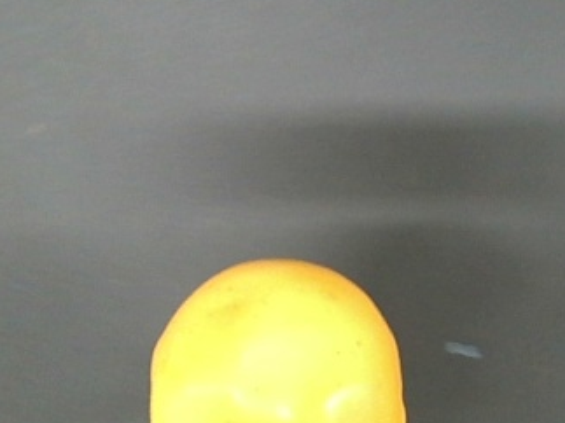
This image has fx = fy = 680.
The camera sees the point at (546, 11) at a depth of 22 cm.
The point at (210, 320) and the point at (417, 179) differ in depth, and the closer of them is the point at (210, 320).
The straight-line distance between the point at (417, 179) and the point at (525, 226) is 4 cm.
